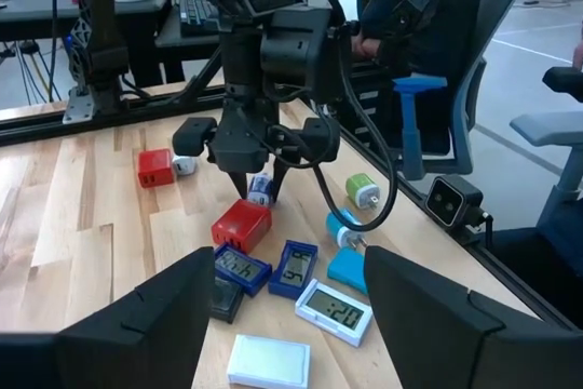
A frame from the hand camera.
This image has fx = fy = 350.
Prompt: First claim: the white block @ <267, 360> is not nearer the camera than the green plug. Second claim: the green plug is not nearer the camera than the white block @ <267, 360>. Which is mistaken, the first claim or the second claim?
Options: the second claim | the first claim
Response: the first claim

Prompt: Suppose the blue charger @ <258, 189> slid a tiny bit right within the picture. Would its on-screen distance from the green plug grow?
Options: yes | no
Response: no

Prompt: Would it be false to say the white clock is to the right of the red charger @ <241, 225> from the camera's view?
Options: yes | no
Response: no

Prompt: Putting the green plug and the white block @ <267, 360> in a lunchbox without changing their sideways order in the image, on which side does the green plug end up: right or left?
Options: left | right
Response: right

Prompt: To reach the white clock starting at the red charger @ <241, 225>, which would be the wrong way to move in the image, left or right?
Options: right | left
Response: left

